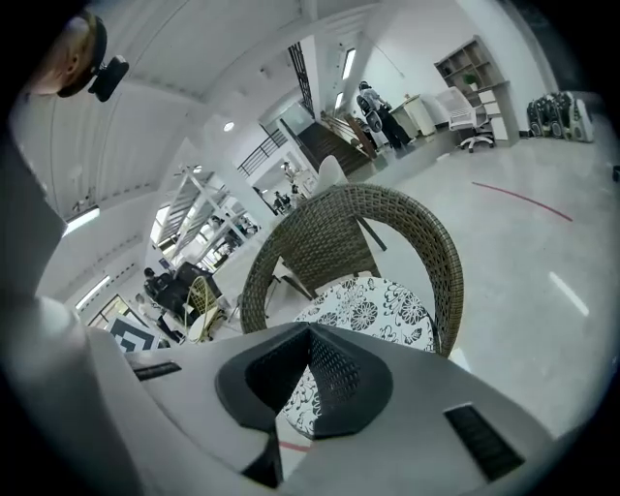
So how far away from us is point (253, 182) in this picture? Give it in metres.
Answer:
7.07 meters.
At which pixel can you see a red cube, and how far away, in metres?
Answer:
Red cube not visible.
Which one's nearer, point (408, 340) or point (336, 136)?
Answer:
Point (408, 340).
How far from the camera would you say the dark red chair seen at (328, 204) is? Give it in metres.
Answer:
Not in view.
